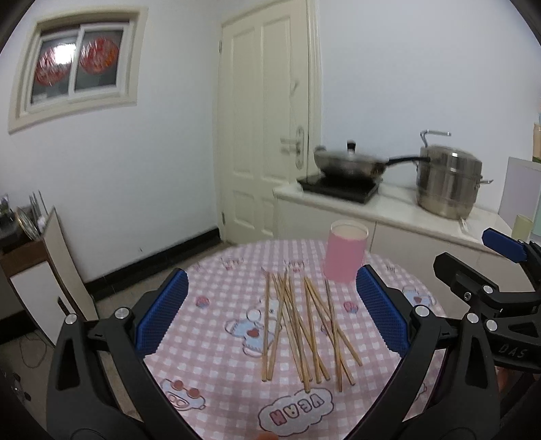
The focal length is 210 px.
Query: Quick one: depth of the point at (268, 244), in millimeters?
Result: Its depth is about 560 mm.
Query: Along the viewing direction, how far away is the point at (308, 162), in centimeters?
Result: It's about 118.6 cm away.
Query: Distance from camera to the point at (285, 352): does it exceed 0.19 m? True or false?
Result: True
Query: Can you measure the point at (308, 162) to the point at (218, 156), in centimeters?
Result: About 84.6 cm, straight-line.
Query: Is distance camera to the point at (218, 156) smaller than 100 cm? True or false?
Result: False
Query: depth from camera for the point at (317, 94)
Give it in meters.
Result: The camera is 0.998 m from the point at (317, 94).
